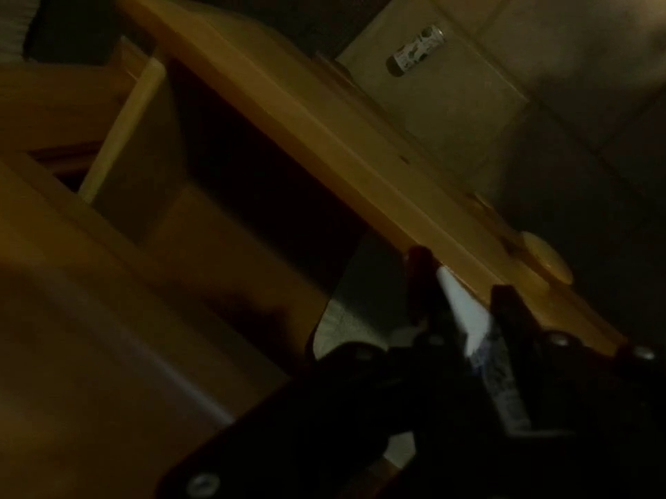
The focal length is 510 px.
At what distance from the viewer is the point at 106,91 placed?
39.8 cm

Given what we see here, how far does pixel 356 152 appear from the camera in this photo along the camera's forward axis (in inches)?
10.65

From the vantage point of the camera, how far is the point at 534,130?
2.798 feet

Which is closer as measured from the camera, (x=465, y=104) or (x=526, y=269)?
(x=526, y=269)

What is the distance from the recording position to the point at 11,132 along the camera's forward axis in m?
0.303

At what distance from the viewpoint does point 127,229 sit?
0.400m

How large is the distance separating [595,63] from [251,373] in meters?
0.827

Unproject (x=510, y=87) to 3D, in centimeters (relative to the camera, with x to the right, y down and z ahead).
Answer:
(30.3, -27.6, 84.6)

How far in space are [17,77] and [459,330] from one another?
0.336 m

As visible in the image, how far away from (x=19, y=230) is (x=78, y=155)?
17.1 cm

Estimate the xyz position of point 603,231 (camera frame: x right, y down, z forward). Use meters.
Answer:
(0.479, -0.033, 0.865)

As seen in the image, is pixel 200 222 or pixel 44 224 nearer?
pixel 44 224

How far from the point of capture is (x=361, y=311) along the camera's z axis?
408 mm

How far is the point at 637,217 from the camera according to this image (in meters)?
0.841

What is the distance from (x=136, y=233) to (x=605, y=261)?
0.793m

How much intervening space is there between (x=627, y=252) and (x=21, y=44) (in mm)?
1183

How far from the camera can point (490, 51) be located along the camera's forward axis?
2.757 feet

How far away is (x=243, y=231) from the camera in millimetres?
426

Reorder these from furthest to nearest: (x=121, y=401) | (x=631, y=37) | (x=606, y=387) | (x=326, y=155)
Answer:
1. (x=631, y=37)
2. (x=326, y=155)
3. (x=121, y=401)
4. (x=606, y=387)

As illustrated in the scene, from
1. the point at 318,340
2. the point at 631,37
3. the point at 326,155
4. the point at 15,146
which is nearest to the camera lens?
the point at 326,155

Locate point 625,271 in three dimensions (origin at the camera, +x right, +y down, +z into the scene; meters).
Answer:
(0.525, 0.039, 0.872)

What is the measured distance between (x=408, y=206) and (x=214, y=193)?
0.689 ft

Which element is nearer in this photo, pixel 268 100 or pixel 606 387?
pixel 606 387
